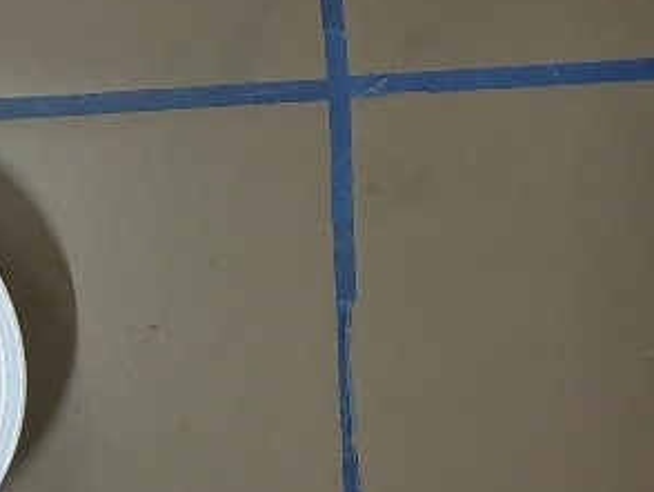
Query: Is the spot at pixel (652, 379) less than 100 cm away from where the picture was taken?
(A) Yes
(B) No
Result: (A)
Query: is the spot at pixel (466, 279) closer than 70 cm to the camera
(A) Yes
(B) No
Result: (A)
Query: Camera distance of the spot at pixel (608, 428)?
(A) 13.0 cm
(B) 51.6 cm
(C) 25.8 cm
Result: (B)
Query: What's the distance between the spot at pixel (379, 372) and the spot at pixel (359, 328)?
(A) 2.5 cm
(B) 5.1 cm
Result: (A)
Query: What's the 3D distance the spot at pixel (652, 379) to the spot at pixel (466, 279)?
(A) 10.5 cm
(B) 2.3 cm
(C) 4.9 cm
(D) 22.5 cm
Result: (A)
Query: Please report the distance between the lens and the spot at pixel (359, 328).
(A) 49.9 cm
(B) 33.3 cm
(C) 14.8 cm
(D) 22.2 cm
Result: (A)
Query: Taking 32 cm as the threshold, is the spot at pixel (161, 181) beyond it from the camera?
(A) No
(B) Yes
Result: (B)
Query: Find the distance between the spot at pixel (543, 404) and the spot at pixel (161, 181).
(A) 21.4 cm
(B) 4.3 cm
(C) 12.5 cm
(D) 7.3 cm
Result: (A)
